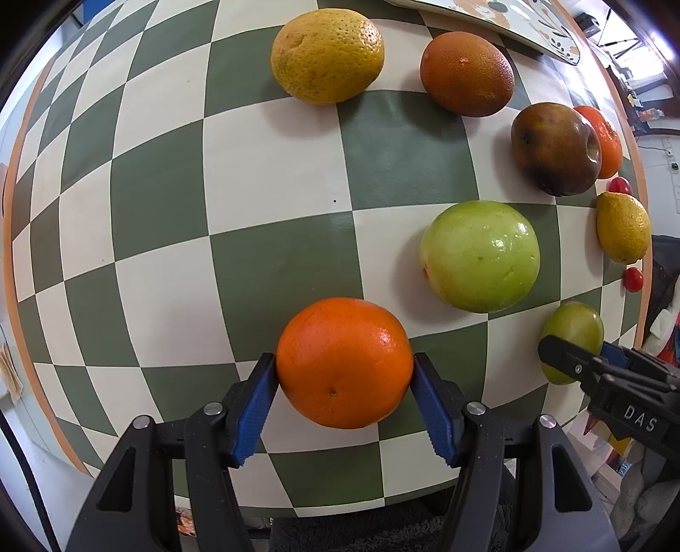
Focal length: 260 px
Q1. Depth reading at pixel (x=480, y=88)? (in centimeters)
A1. 8.2

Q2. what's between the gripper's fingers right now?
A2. a round, bright orange citrus fruit is between the two fingers.

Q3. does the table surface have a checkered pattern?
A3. yes, it's checkered

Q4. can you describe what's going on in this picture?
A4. a black gripper with blue pads is reaching over a table with a green and cream checkered cover. various fruits in orange, yellow, green, brown and red are spread around, mostly toward the right side. a second black gripper is at the right edge by a green fruit, and part of a patterned tray or plate shows at the top.

